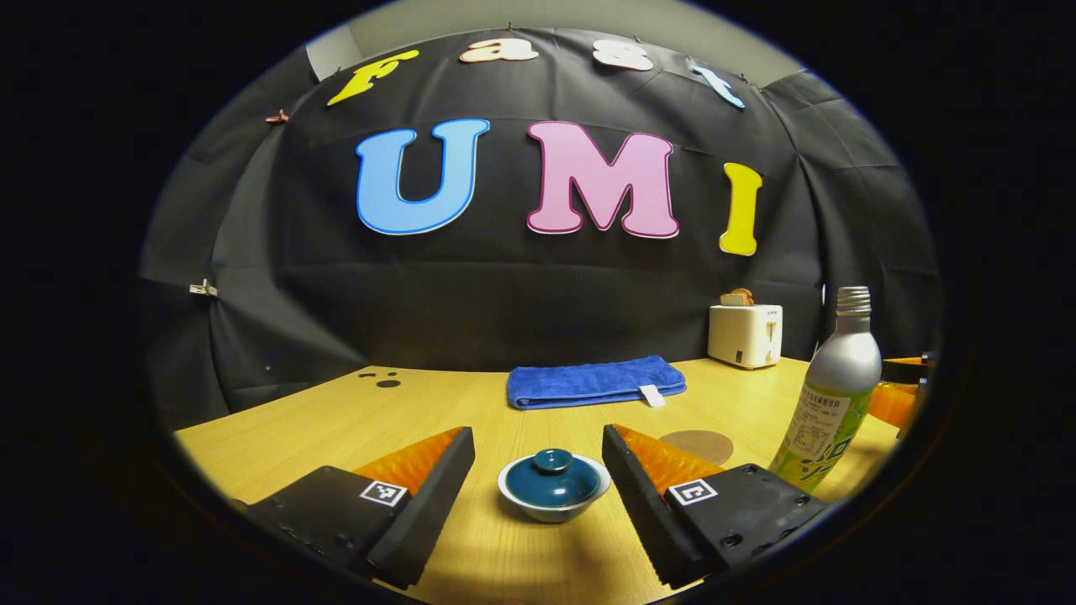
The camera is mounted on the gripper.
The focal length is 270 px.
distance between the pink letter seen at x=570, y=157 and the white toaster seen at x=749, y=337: 63.1 cm
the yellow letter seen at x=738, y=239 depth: 58.4 cm
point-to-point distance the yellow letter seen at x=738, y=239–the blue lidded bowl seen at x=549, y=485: 80.0 cm
